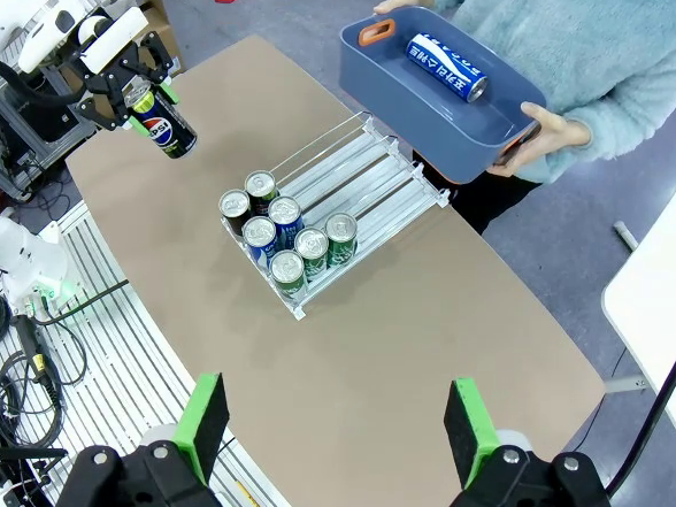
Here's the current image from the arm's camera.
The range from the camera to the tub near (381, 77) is 54.1 centimetres.
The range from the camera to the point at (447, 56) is 59.5 centimetres.
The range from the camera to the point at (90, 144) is 86.5 centimetres.
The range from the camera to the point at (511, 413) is 67.0 centimetres.
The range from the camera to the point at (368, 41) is 59.4 centimetres.
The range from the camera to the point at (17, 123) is 140.4 centimetres.
